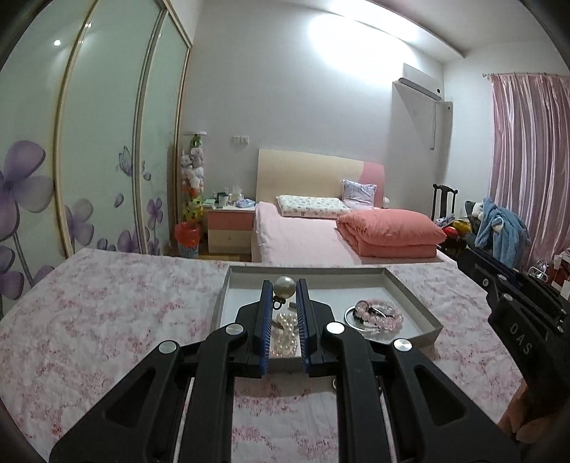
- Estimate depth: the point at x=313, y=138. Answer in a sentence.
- In camera coordinates, the point at x=313, y=138 has a depth of 86.9 inches.
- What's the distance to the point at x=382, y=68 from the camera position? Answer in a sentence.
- The point at x=382, y=68 has a depth from the camera of 78.8 inches.
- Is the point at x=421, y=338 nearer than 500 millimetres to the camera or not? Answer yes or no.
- Yes
